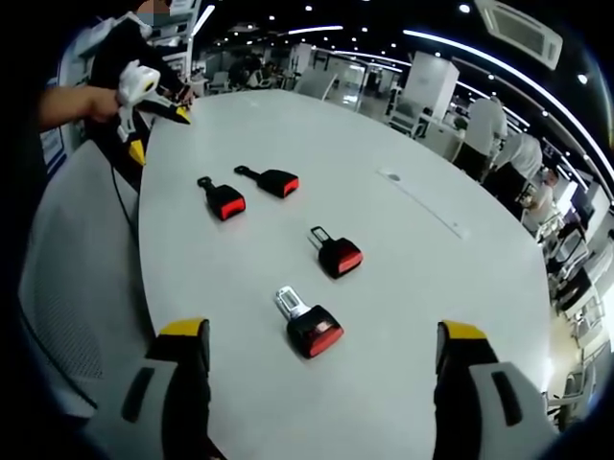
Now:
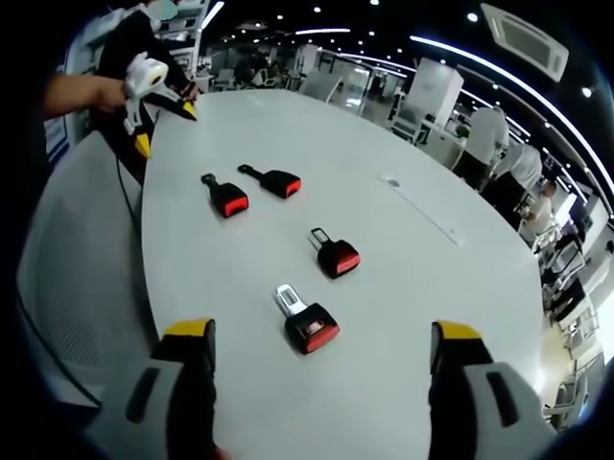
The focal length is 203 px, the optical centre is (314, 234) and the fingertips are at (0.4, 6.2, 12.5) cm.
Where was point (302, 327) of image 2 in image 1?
[304, 330]
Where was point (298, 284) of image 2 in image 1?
[299, 285]
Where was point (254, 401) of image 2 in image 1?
[257, 406]
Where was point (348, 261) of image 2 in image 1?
[350, 259]
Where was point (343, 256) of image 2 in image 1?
[345, 254]
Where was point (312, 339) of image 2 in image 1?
[315, 343]
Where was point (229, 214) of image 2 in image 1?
[226, 216]
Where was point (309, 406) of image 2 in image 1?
[314, 411]
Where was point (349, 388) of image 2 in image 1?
[355, 391]
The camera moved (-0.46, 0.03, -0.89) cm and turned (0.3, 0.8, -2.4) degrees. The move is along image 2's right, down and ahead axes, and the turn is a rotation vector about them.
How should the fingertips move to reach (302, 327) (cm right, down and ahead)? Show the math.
In image 1: (304, 330)
Lens distortion: small
Corrected for the turn = (304, 330) rotated by (-0.3, -0.8, 2.4) degrees = (297, 331)
Disparity in x = 297 − 302 = -5 px, too small to triangulate
Estimated depth ≈ 19.9 cm
Right of the camera ≈ -1.3 cm
Down from the camera ≈ 9.8 cm
From the fingertips = (right, down, depth) − fingertips = (-1.3, 9.8, 19.9) − (0.4, 6.2, 12.5) = (-1.7, 3.6, 7.4) cm
Between the fingers? no
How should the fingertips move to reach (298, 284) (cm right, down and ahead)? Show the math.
In image 1: (299, 285)
Lens distortion: small
Corrected for the turn = (299, 285) rotated by (-0.3, -0.8, 2.4) degrees = (294, 285)
Disparity in x = 294 − 298 = -4 px, too small to triangulate
Estimated depth ≈ 26.4 cm
Right of the camera = (x − centre x) × depth / focal length = (298 − 314) × 26.4 / 203 = -2.1 cm
Down from the camera = (y − centre y) × depth / focal length = (284 − 234) × 26.4 / 203 = 6.5 cm
From the fingertips = (right, down, depth) − fingertips = (-2.1, 6.5, 26.4) − (0.4, 6.2, 12.5) = (-2.5, 0.3, 13.9) cm
Between the fingers? no
